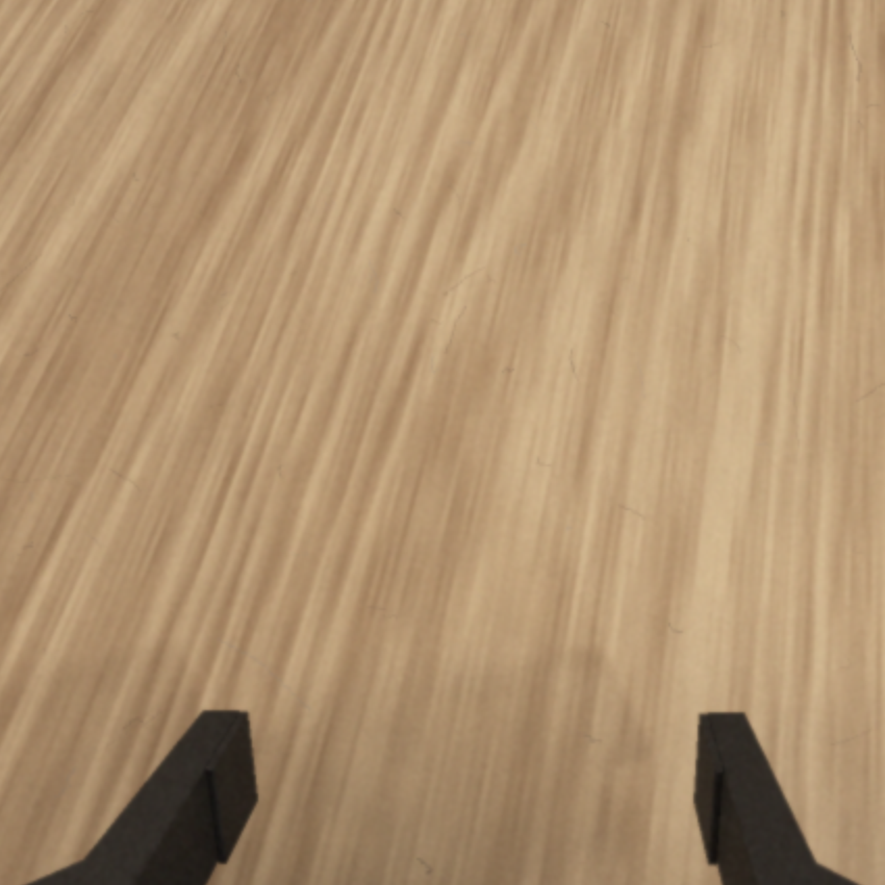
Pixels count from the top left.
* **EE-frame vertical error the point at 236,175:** up by 3in
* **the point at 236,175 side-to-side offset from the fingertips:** left by 3in
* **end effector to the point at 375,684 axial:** 1in
